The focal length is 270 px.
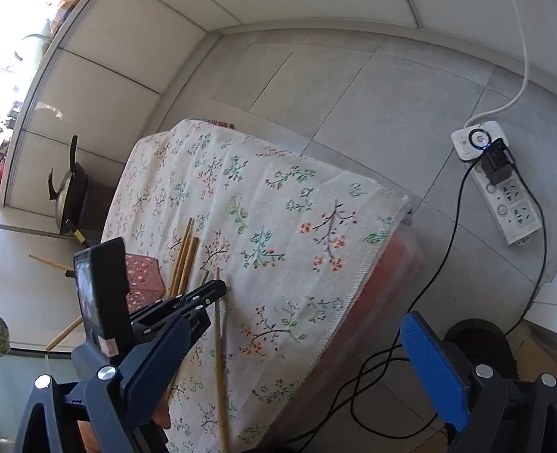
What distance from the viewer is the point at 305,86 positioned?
655 mm

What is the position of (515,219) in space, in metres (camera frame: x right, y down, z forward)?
(0.358, -0.018, 0.282)

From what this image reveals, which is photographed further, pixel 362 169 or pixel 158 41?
pixel 158 41

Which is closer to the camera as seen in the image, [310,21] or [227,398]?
[227,398]

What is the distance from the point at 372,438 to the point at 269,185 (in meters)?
0.480

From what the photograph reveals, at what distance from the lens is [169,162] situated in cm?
45.3

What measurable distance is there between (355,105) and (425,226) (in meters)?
0.321

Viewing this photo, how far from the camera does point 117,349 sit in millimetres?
145

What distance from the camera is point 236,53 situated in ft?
3.157

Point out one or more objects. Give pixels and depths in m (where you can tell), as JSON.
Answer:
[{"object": "pot", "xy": [68, 200]}, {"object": "floral cloth", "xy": [301, 226], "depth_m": 0.238}, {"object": "power strip", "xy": [503, 187], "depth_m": 0.303}, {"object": "held chopstick", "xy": [220, 359], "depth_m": 0.265}, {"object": "holder", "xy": [142, 280], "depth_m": 0.351}]

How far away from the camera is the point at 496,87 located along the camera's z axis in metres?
0.341

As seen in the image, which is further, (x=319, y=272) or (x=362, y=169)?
(x=362, y=169)

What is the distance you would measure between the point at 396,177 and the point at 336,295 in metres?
0.339

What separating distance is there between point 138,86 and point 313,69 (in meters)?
0.912

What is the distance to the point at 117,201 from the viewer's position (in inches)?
23.33

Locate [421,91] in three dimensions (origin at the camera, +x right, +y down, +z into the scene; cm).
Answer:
(29.4, -29.2, 44.9)

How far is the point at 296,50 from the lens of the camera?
0.723m

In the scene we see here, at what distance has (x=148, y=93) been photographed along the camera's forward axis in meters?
1.097
